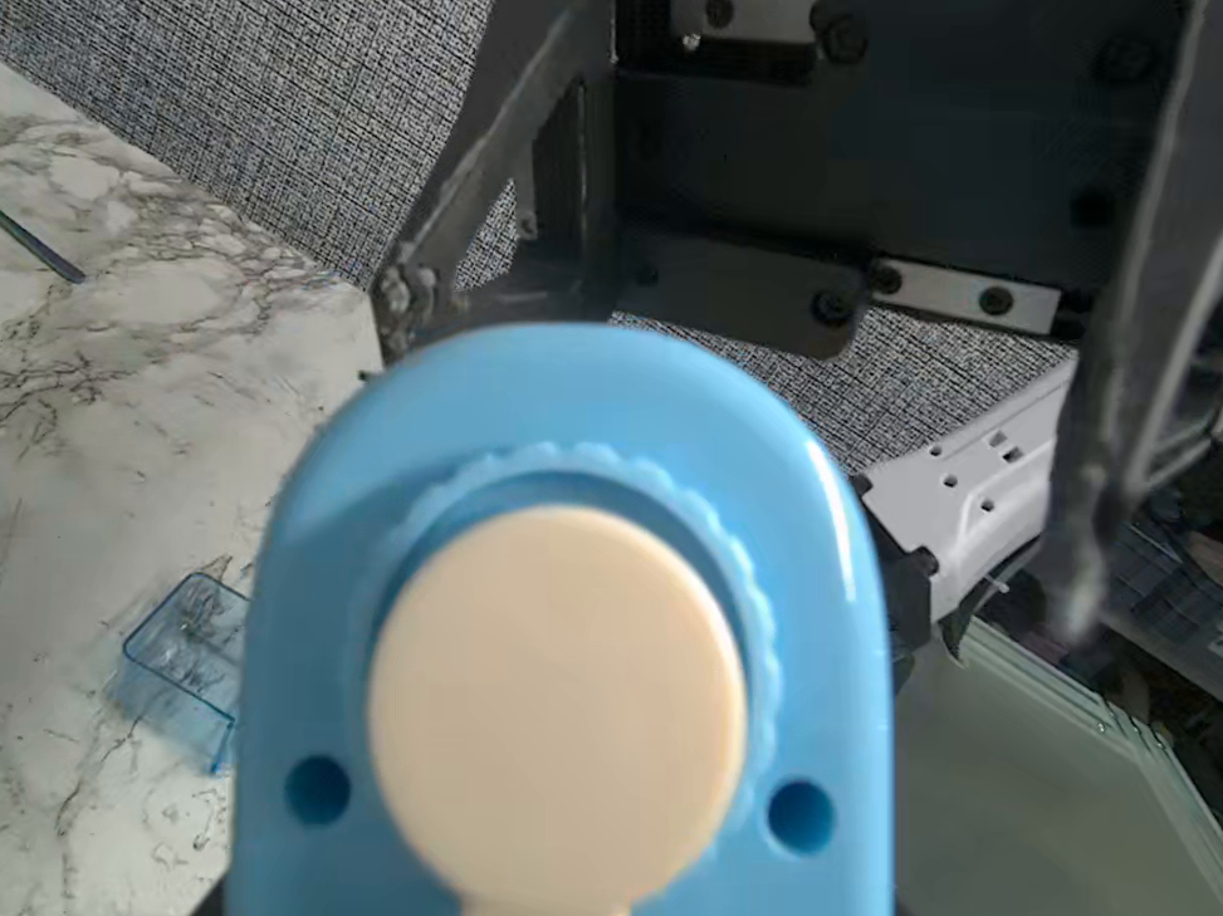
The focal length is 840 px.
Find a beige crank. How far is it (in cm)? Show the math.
Position in the image: (553, 681)
Endpoints: (395, 825), (720, 825)
Size in the image = 720 - 395 = 325 px
Physical size ~ 2.1 cm
Depth = focal length * physical size / size in the image = 840 * 2.1 / 325 = 5.4 cm
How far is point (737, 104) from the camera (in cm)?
15.0
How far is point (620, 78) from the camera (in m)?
0.159
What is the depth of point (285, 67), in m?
0.642
